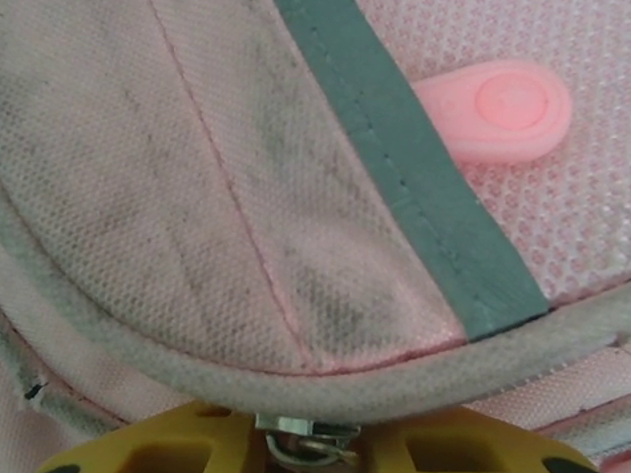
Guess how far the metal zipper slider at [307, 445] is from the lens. 7.1 cm.
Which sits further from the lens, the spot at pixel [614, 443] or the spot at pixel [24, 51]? The spot at pixel [614, 443].
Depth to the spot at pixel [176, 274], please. 6.4 cm.
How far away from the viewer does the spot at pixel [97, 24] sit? 6.9 cm.
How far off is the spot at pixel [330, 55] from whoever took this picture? 6.3 cm.
